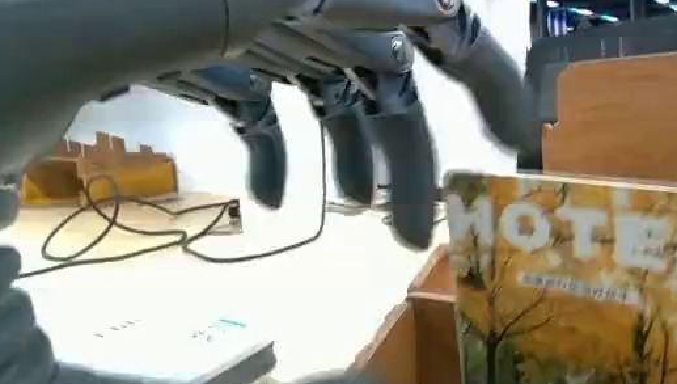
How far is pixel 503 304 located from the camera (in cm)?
10.9

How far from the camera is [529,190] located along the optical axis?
9.7cm

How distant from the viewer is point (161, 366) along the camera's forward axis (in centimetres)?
23.4

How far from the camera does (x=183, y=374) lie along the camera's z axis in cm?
22.8

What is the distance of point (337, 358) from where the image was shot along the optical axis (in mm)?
287

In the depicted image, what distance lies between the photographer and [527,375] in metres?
0.113

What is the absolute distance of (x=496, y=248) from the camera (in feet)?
0.346

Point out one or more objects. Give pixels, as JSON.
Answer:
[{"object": "card", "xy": [601, 321]}]
